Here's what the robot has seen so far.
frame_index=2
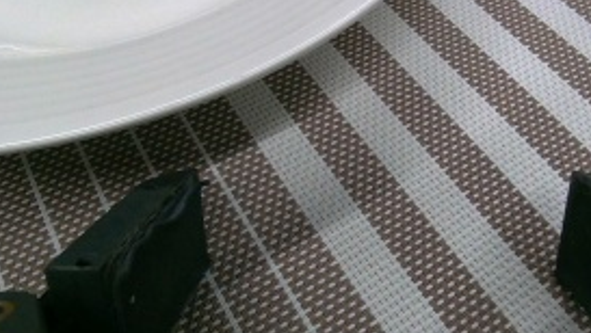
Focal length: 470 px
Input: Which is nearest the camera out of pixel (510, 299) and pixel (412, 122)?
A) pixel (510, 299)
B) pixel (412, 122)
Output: A
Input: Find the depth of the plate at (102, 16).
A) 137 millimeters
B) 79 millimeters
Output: A
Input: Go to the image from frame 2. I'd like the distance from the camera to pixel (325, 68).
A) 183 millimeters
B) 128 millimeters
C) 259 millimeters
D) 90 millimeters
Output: B
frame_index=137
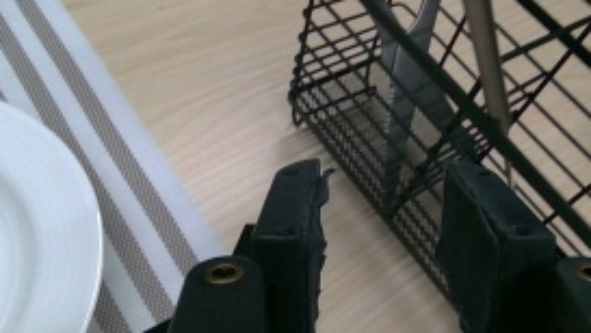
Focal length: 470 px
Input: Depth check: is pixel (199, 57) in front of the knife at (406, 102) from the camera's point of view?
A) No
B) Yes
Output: A
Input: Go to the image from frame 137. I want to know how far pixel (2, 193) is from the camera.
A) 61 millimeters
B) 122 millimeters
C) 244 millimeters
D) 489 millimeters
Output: C
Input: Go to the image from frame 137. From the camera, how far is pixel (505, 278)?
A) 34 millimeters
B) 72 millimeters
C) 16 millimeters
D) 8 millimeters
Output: B
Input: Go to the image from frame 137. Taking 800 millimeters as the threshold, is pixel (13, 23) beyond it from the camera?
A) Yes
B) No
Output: B
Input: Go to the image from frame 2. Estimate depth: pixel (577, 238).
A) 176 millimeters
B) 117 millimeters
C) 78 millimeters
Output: C
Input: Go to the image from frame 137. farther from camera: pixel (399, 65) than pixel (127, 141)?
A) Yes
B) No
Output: B
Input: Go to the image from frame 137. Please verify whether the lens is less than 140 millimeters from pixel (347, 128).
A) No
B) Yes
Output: A
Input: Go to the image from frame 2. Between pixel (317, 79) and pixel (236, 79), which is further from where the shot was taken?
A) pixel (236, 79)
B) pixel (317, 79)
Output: B
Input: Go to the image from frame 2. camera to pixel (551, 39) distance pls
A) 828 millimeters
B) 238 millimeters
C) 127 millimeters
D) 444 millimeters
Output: C
